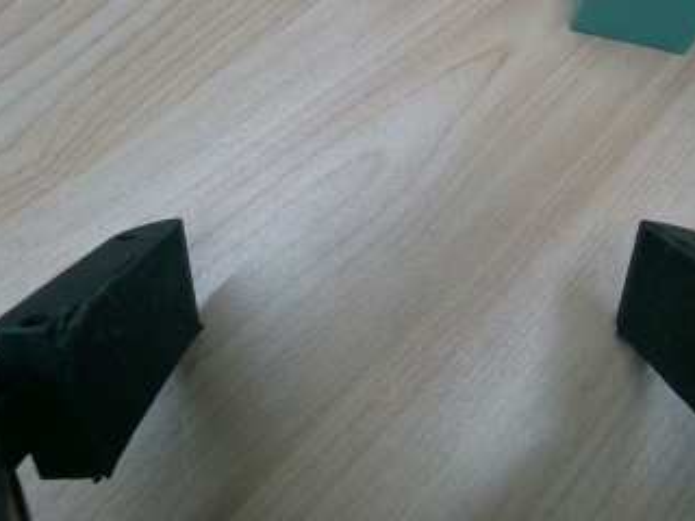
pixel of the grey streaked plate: No grey streaked plate visible
teal block (x, y): (643, 22)
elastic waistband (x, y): Not in view
